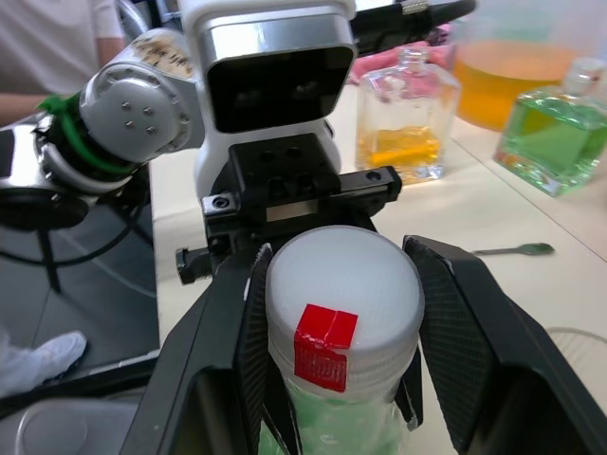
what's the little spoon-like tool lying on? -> the pale tabletop
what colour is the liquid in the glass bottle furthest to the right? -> It's green.
Is the distance from the camera to the thin silver spoon at (517, 250) smaller than the distance from the camera to the point at (43, 385)? -> yes
Depth reading at the point at (487, 166) (m)? -> 0.459 m
Can you tell if the point at (412, 286) is more than 0.06 m away from the camera? -> yes
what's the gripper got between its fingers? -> a clear jar with a white lid
